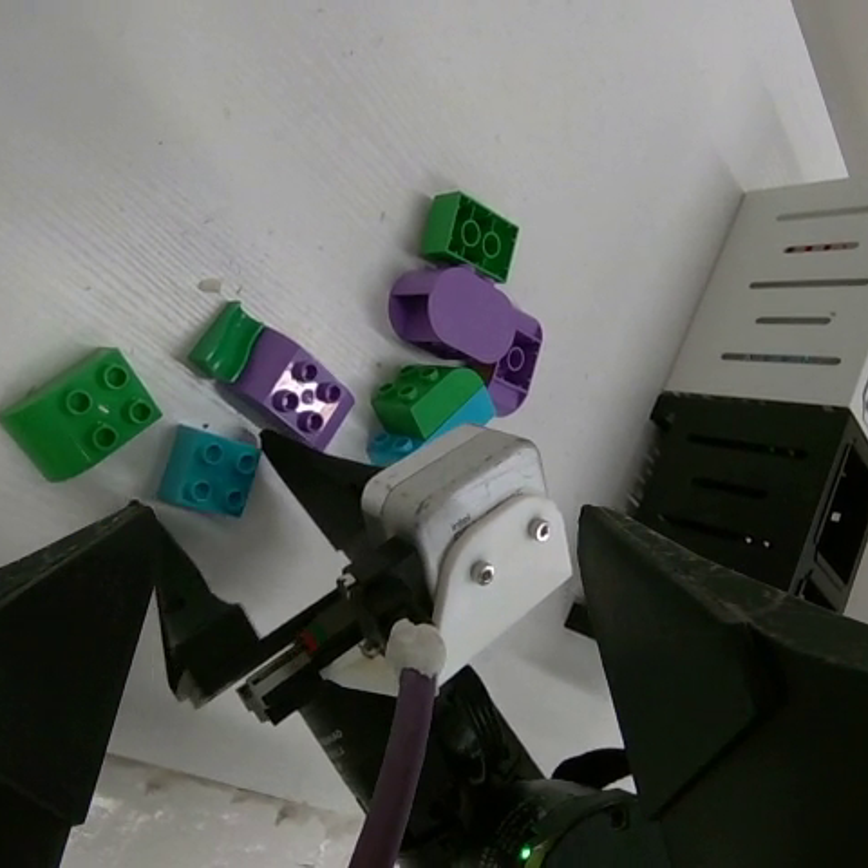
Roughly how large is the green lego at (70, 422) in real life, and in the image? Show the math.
Actual span: about 4.8 cm
Endpoints: (26, 452), (137, 378)
Apparent span = sqrt((137 - 26)^2 + (452 - 378)^2) = 133 px
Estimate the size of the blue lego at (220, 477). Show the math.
Actual span: about 3.5 cm
Endpoints: (168, 462), (250, 486)
Apparent span = sqrt((250 - 168)^2 + (486 - 462)^2) = 85 px
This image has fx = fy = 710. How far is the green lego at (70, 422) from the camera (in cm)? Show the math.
Distance from the camera = focal length * actual span / apparent span = 710 * 4.8 / 133 = 25.6 cm
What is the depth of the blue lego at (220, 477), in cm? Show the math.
Distance from the camera = focal length * actual span / apparent span = 710 * 3.5 / 85 = 29.2 cm
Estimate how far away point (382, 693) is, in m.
0.216
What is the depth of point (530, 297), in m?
0.425
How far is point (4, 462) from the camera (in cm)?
25.9
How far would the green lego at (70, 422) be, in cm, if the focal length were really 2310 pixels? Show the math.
Distance from the camera = focal length * actual span / apparent span = 2310 * 4.8 / 133 = 83.4 cm
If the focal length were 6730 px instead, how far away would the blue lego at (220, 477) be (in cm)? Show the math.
Distance from the camera = focal length * actual span / apparent span = 6730 * 3.5 / 85 = 277.1 cm
